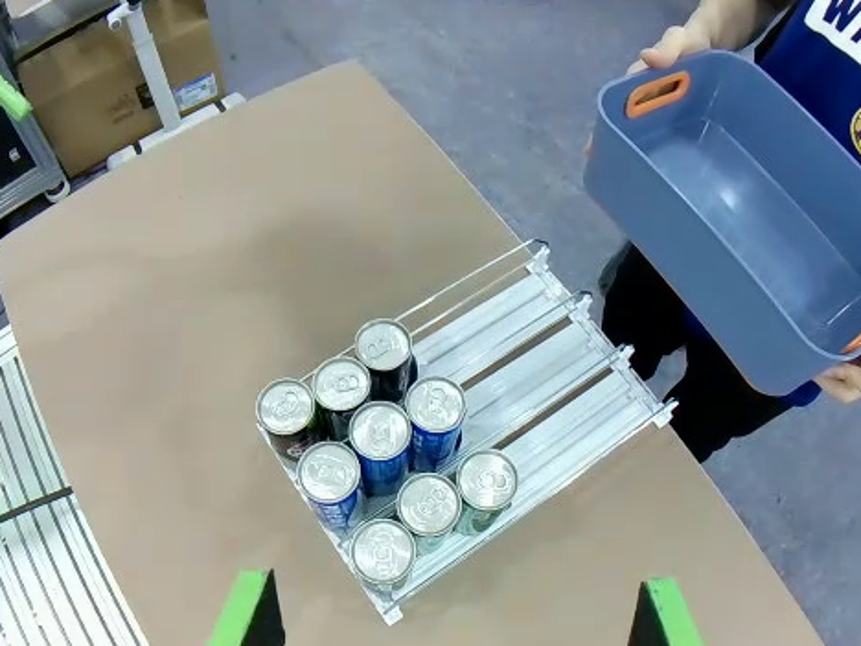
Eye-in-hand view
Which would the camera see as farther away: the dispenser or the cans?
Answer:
dispenser
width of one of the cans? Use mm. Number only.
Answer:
45
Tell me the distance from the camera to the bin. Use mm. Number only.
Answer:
550
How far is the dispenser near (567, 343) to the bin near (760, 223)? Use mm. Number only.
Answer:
261
